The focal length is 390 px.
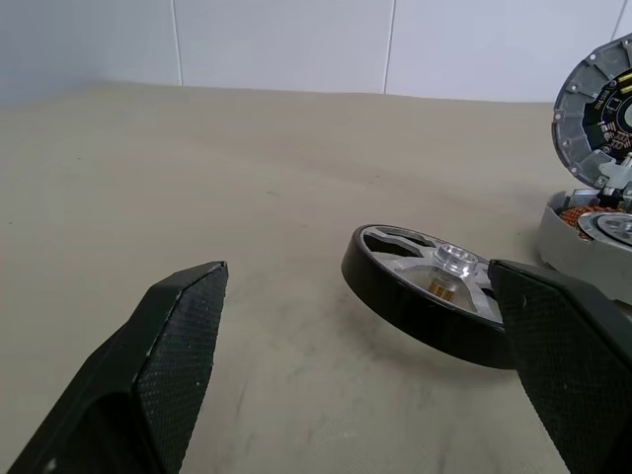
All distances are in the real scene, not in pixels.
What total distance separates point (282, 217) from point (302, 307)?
0.263 feet

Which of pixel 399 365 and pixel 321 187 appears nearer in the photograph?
pixel 399 365

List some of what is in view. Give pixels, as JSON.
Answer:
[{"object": "rotor", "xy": [426, 290]}]

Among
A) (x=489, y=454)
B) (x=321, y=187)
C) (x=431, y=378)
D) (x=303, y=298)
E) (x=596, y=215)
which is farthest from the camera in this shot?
(x=321, y=187)

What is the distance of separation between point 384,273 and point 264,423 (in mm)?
58

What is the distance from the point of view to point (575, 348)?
67 millimetres

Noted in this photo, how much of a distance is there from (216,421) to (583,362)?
9.3cm

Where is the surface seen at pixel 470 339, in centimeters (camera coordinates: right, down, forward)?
(4.5, 3.0, 11.5)

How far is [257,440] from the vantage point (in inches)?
4.20

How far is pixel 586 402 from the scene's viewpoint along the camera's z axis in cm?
6.4

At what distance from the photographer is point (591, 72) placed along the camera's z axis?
0.210 meters

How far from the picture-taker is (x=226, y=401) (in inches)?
4.61

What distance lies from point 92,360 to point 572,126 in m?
0.256

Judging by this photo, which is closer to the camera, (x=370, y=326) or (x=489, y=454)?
(x=489, y=454)

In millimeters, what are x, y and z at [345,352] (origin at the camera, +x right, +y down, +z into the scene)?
(9, 40, 138)

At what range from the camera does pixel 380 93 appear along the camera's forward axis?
654 mm

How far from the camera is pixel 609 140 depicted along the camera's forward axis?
0.219 metres

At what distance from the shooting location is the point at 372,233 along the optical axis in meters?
0.164
